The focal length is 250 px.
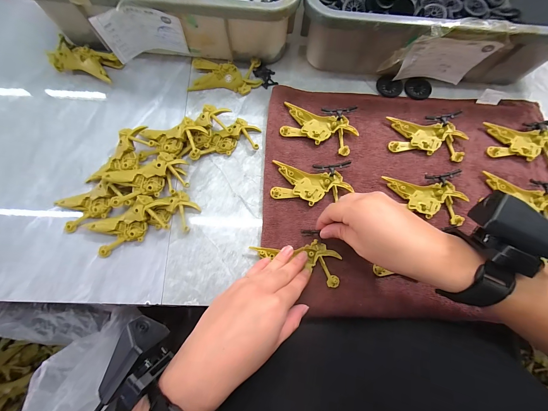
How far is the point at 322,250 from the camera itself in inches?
12.03

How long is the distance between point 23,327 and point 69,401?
13.1cm

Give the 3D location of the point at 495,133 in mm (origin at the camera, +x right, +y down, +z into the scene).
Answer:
(309, -100, 351)

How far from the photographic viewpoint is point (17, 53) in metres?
0.398

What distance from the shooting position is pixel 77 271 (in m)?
0.310

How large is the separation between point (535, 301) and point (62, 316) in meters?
0.567

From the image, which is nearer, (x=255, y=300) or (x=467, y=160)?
(x=255, y=300)

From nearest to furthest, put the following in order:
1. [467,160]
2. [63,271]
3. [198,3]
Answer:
[198,3] → [63,271] → [467,160]

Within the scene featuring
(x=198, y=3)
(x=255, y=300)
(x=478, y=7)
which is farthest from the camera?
(x=478, y=7)

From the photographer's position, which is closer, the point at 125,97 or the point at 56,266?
the point at 56,266

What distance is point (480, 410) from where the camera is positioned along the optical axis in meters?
0.170

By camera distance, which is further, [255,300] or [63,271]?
[63,271]

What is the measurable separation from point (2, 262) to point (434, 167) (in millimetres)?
566

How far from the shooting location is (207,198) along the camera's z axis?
33.2 cm

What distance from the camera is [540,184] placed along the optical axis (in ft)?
1.072

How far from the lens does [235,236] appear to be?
32.1 cm

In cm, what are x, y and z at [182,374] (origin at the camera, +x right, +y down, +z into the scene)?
(-7.1, 13.1, 19.6)

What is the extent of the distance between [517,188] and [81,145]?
1.914ft

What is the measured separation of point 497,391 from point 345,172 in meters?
0.244

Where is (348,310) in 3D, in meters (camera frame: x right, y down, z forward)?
(0.086, 0.121, 0.290)

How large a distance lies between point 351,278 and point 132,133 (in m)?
0.327

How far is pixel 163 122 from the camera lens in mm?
360

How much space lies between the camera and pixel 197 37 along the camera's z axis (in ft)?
1.135
